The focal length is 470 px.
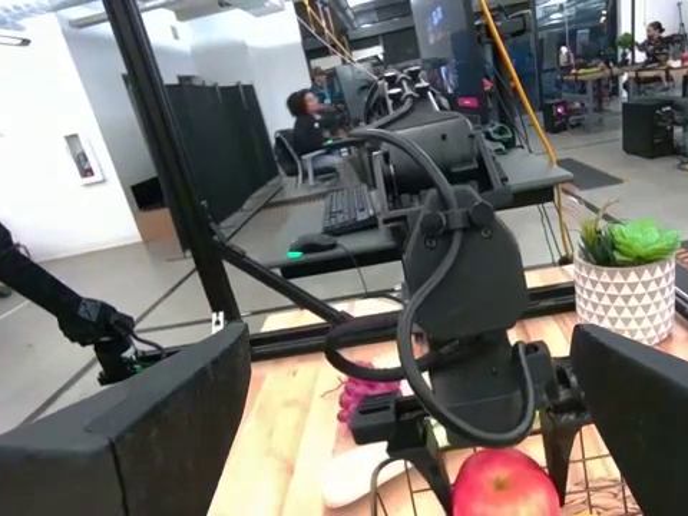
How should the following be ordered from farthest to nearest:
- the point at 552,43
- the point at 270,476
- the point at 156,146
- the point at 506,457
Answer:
the point at 552,43 > the point at 156,146 > the point at 270,476 > the point at 506,457

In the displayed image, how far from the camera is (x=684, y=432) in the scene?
71 mm

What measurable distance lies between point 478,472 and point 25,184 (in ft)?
19.413

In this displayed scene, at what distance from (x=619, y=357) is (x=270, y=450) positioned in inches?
23.22

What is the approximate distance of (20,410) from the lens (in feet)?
8.488

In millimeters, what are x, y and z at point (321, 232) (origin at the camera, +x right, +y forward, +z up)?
(-54, 1186, 63)

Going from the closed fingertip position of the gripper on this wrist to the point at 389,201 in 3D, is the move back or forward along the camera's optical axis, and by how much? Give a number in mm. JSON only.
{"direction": "forward", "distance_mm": 200}

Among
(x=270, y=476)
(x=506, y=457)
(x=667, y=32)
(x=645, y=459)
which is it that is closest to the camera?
(x=645, y=459)

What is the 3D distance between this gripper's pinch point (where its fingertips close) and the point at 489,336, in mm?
166

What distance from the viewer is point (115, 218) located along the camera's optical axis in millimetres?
5286

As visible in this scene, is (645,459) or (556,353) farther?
(556,353)

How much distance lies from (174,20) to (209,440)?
6.036 meters

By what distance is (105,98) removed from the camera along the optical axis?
5.115 metres

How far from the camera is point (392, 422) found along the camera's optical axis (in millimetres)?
312

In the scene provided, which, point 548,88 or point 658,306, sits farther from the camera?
point 548,88

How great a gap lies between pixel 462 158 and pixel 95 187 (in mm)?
5615

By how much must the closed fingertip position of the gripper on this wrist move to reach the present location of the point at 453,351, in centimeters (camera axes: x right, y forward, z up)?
(4.5, 15.5, -3.5)

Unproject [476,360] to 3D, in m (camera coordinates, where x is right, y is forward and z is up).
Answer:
(0.076, 0.260, -0.058)

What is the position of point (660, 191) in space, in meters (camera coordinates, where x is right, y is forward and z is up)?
(2.479, 3.465, 0.523)

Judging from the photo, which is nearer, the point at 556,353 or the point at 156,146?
the point at 556,353

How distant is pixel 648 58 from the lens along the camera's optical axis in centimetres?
463.3

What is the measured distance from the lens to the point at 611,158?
184.70 inches

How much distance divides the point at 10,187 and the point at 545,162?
18.374ft

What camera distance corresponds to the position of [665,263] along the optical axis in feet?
1.907

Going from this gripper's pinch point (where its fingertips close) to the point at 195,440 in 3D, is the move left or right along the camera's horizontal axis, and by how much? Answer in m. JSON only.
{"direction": "left", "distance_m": 0.043}

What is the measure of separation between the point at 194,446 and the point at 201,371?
0.012m

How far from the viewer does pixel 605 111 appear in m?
5.573
